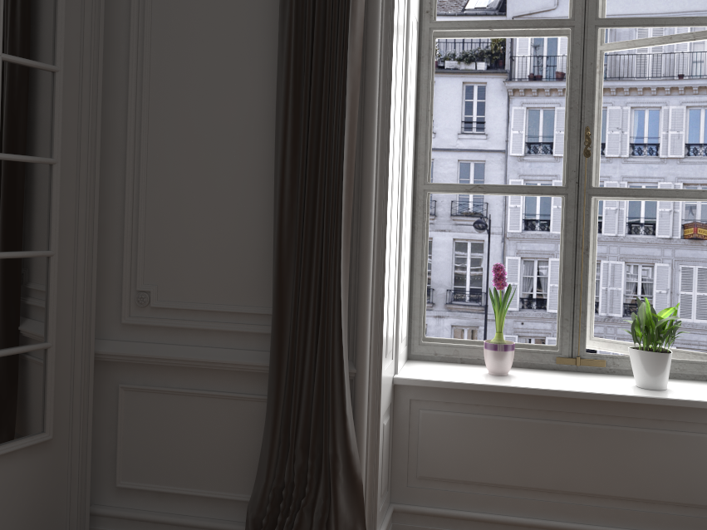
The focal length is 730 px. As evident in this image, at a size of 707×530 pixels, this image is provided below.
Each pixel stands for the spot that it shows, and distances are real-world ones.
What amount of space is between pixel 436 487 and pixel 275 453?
0.77m

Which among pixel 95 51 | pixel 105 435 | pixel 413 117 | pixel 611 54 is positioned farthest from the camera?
pixel 611 54

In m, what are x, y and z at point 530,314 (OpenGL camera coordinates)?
(1.46, -0.41, -6.10)

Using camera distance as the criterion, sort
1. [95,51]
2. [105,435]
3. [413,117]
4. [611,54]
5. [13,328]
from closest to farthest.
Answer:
1. [13,328]
2. [95,51]
3. [105,435]
4. [413,117]
5. [611,54]

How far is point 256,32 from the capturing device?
2756 mm

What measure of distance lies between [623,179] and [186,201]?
163 inches

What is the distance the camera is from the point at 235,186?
281 cm

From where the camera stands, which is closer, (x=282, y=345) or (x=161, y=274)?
(x=282, y=345)

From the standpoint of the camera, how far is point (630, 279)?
5901 millimetres

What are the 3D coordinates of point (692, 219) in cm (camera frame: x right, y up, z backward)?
(265, 36, -573)

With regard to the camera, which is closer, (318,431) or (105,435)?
(318,431)

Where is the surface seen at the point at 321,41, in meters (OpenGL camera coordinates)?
(-0.12, 0.81, -2.63)

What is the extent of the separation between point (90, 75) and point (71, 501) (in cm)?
161

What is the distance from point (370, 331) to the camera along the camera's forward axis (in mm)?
2703

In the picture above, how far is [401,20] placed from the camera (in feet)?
9.25

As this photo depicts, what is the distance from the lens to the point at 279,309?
8.75 ft

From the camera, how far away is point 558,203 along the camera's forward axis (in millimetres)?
6002

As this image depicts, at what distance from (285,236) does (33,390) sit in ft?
3.45

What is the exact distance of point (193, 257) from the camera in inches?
113

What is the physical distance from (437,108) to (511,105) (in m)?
0.61

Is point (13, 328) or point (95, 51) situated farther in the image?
point (95, 51)

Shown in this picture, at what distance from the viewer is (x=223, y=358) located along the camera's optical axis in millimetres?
2809

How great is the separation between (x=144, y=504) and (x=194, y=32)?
1.86 metres
